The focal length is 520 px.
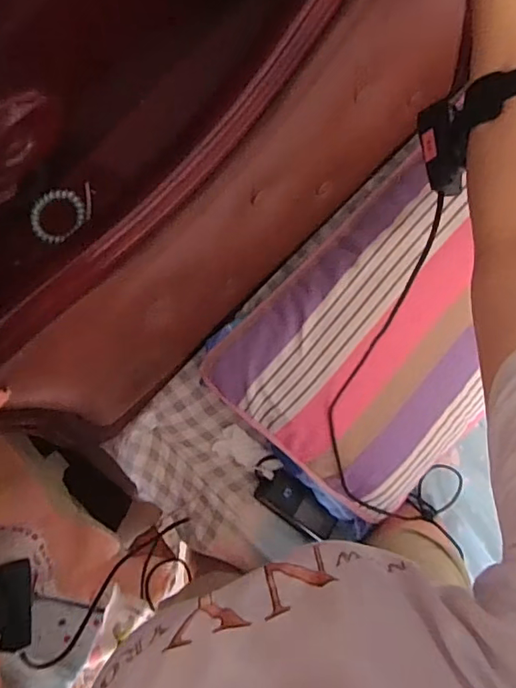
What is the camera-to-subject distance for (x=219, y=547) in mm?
799

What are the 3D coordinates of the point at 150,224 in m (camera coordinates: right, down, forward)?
(-0.103, -0.114, 0.495)

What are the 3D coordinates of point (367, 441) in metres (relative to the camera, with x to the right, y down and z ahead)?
(0.148, 0.133, 0.706)

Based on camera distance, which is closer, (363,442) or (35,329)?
(35,329)

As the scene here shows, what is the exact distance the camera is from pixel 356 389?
67.8cm

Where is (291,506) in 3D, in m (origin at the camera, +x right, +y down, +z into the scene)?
(0.051, 0.249, 0.796)

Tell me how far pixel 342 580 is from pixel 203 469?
498 mm

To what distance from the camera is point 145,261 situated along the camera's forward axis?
51.4 centimetres

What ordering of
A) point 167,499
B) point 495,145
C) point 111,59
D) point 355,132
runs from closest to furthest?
1. point 495,145
2. point 111,59
3. point 355,132
4. point 167,499

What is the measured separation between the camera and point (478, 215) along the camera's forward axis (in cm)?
35.8

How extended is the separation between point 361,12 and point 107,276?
34.5 centimetres

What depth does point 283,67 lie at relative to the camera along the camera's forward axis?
0.475 meters

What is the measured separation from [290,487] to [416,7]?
2.075 feet

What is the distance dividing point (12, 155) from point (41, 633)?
0.482 m

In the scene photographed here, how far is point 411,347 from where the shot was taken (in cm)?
68.0

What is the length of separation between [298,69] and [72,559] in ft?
2.155

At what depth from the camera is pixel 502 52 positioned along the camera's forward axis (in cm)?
35.3

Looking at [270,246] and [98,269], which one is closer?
[98,269]

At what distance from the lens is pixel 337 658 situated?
0.874ft

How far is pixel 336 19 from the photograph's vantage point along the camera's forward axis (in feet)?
1.550

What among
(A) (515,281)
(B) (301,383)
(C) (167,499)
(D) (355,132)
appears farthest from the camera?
(C) (167,499)

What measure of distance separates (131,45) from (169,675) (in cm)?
50.7

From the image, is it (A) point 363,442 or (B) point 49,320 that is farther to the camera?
(A) point 363,442
